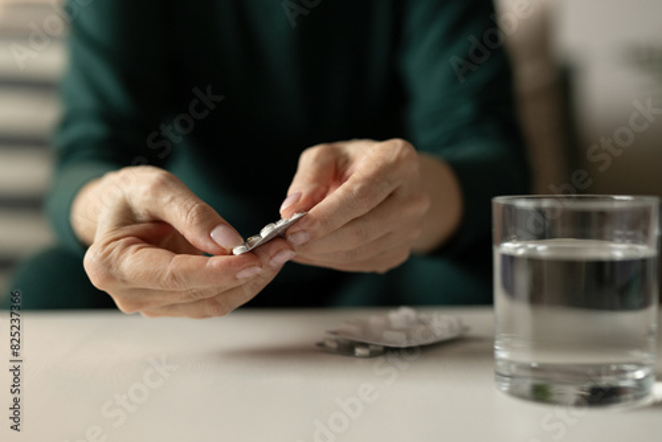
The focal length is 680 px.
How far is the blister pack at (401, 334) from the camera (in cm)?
56.0
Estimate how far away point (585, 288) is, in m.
0.395
